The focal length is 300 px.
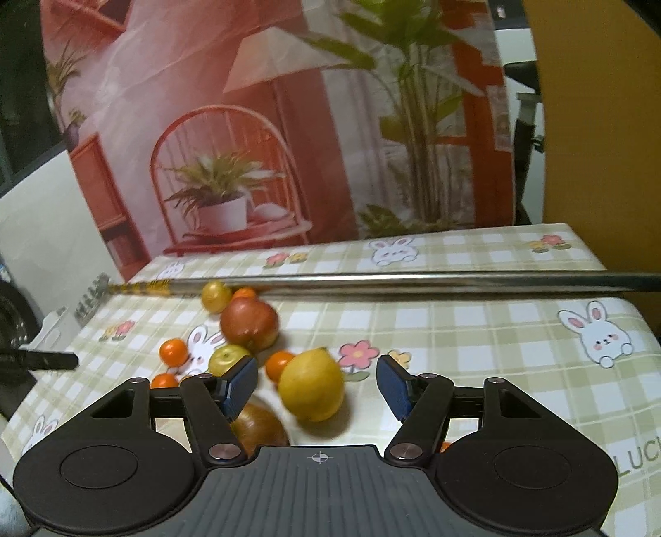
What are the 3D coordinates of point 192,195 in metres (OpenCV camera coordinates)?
(-0.327, -0.247, 0.749)

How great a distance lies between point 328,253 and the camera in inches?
20.17

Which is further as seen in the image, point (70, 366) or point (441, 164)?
point (441, 164)

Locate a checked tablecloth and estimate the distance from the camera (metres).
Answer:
(455, 331), 0.298 metres

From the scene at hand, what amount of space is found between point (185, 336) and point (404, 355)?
298 mm

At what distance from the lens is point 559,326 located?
251 mm

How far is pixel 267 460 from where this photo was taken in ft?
0.177

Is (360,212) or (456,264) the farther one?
(360,212)

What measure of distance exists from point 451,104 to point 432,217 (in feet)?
0.870

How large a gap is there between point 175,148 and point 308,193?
36.7cm

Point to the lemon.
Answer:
(311, 384)

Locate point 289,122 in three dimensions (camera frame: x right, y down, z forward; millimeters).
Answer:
(-59, -364, 604)

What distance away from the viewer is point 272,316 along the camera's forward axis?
33.4cm

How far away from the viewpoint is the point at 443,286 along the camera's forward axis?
33.7cm

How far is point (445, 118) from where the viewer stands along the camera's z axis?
53.2 centimetres

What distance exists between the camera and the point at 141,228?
0.832m

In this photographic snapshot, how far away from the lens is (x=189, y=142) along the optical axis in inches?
26.03

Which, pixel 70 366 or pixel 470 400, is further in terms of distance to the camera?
pixel 70 366

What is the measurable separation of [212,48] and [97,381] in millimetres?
704
